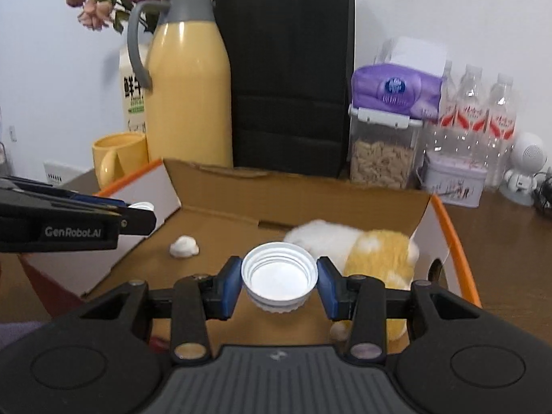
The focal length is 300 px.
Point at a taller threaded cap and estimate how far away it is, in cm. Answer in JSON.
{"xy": [279, 275], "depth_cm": 12.3}
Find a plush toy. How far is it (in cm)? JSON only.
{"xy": [363, 249], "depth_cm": 22.6}
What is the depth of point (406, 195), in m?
0.291
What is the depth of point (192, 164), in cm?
34.9
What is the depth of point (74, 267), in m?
0.217
